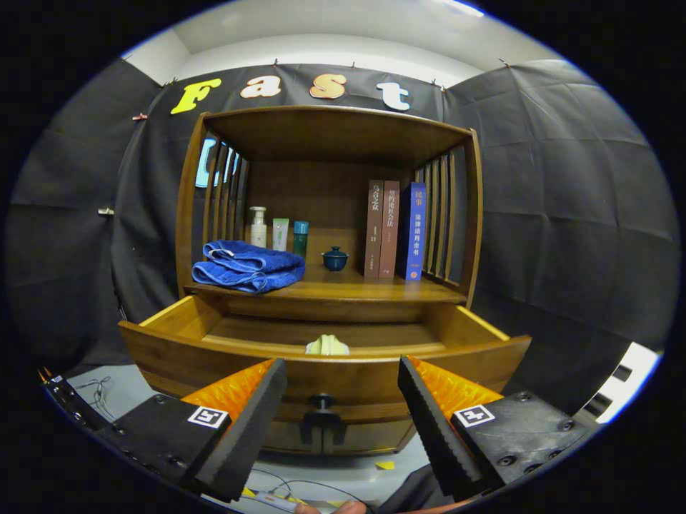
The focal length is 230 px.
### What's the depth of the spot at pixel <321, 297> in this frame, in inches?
15.0 inches

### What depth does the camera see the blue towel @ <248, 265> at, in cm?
40.2 centimeters

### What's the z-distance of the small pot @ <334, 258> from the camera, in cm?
60.4 centimeters

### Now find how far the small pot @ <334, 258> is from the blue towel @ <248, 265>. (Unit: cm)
25.2 centimeters

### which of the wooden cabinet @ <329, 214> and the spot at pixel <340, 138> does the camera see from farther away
the wooden cabinet @ <329, 214>

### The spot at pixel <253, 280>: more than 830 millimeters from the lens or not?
no

